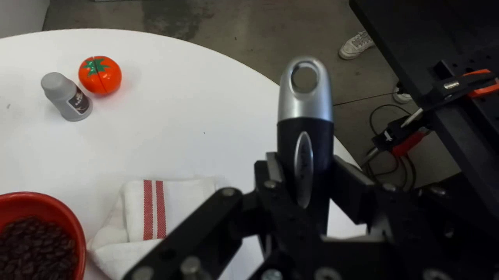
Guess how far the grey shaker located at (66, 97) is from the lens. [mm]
382 millimetres
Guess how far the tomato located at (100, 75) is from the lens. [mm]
415 millimetres
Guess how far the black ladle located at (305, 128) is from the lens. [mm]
148 millimetres
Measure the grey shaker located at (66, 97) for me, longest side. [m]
0.077 metres
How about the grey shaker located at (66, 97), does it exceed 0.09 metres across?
No
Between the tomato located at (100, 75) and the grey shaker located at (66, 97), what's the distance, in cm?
5.7 centimetres
